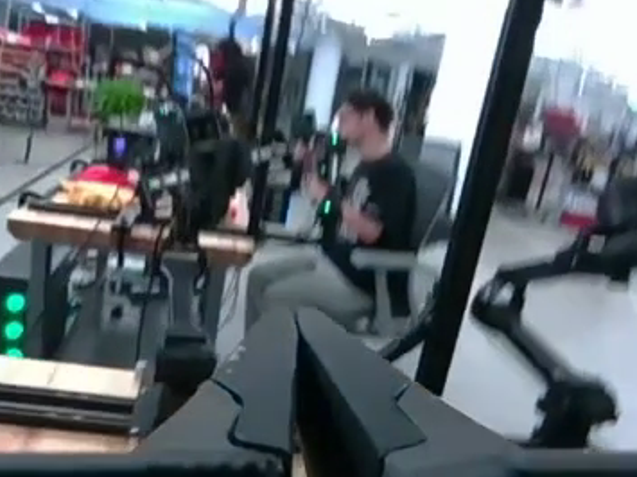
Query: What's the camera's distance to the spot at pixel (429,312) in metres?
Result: 0.85
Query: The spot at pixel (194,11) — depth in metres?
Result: 5.01
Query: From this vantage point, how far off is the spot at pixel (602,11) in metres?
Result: 4.71
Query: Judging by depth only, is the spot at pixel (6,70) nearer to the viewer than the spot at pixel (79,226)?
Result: no
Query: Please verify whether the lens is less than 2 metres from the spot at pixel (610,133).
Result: no
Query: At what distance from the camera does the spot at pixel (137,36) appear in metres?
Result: 5.08
